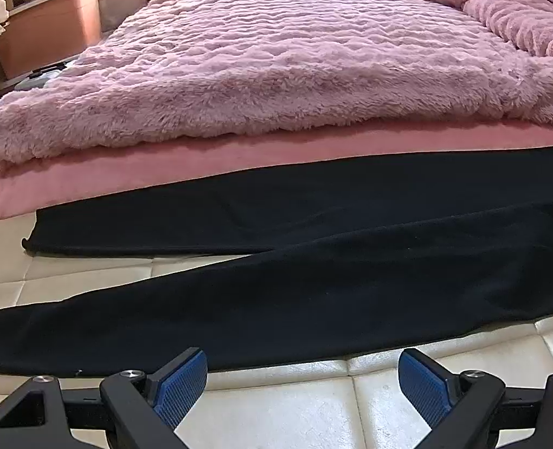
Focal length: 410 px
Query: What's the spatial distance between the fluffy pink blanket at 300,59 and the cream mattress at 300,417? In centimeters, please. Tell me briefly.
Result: Straight line: 54 cm.
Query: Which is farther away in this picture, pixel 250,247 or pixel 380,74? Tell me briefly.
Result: Farther: pixel 380,74
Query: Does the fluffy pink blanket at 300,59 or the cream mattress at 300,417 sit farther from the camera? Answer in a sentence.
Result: It would be the fluffy pink blanket.
